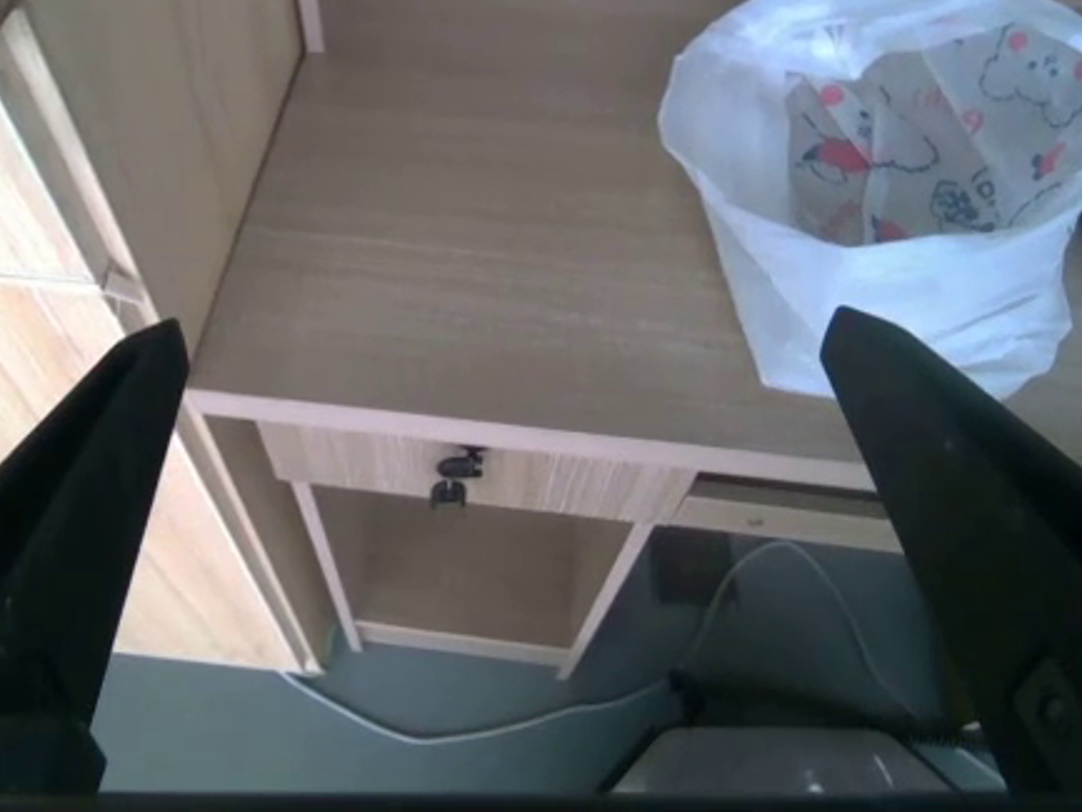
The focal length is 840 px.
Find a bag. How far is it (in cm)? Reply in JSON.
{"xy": [900, 163], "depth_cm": 59.0}
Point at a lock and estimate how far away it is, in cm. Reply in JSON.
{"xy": [451, 475], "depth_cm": 52.0}
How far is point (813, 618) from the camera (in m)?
1.121
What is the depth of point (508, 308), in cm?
52.5
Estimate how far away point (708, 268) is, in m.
0.543
